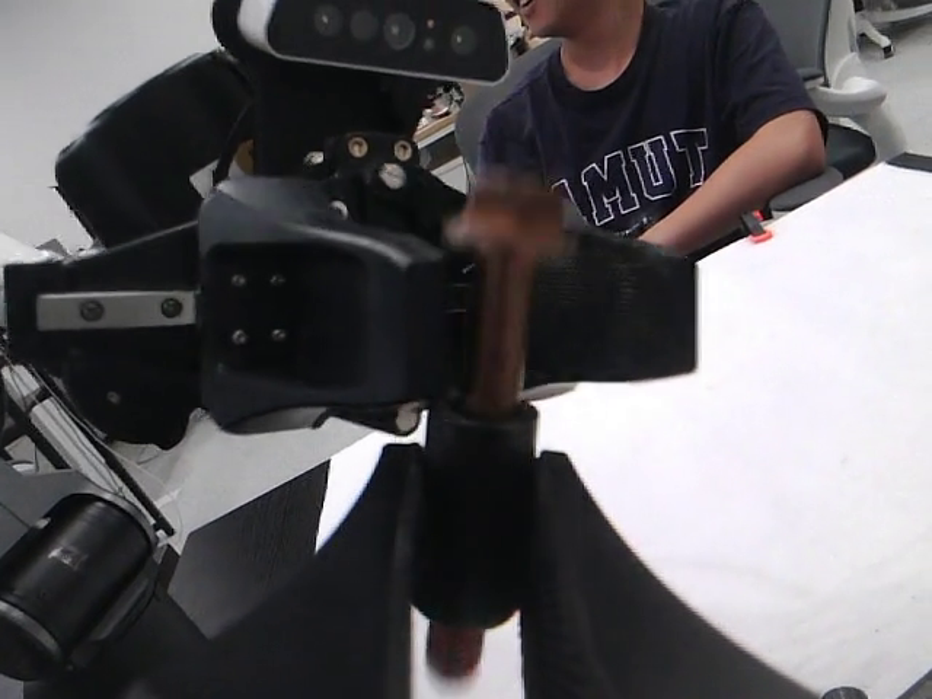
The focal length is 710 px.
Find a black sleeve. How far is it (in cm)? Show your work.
Location: (474, 511)
Edge pixels: (466, 627), (482, 419)
Size in pixels = sqrt((482 - 466)^2 + (627 - 419)^2) = 209 px
True size: about 3.2 cm
Distance from the camera = focal length * true size / size in pixels = 710 * 3.2 / 209 = 10.9 cm
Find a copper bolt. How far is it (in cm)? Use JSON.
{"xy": [503, 321], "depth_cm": 10.2}
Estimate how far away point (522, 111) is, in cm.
104.5
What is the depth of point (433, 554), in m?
0.108
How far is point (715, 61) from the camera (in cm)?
93.4
